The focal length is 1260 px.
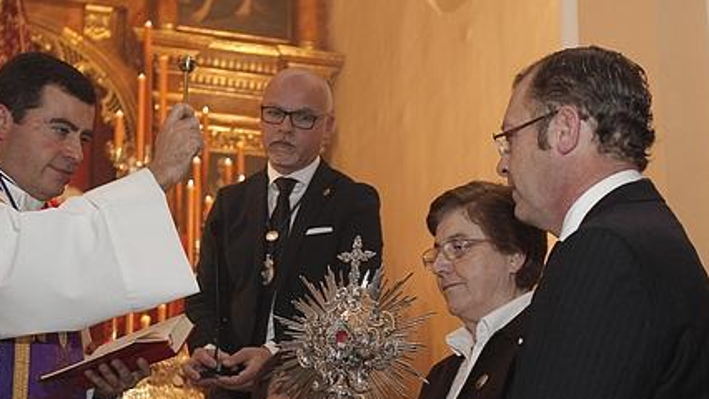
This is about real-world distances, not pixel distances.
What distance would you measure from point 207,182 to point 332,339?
19.0 ft

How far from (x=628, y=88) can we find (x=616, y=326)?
20.3 inches

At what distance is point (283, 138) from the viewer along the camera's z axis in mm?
4456

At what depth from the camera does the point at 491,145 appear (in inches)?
269

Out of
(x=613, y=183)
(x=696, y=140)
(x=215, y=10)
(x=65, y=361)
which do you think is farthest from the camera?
(x=215, y=10)

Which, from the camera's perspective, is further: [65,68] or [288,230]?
[288,230]

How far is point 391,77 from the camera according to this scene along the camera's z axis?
838 cm

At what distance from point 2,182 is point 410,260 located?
15.2ft

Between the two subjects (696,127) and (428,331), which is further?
(428,331)

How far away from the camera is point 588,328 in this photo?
2.03 m

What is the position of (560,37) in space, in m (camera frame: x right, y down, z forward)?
(0.98, -0.77, 6.04)

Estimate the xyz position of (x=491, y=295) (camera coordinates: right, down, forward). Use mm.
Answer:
(374, 261, 3454)

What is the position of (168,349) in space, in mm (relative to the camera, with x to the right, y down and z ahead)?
(-444, 360, 3002)

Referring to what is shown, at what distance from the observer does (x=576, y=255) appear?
82.2 inches

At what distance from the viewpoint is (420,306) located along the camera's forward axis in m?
7.56

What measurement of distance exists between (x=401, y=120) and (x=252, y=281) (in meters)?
3.95

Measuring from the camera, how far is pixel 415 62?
807 cm

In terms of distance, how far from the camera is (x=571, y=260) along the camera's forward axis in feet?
6.86

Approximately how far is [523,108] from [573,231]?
1.03 ft

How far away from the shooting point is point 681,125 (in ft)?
17.4

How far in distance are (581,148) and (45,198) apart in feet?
5.76

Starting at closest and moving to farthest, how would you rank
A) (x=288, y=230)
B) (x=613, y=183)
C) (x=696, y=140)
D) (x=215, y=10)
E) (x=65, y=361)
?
(x=613, y=183) → (x=65, y=361) → (x=288, y=230) → (x=696, y=140) → (x=215, y=10)

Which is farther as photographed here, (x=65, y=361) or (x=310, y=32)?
(x=310, y=32)
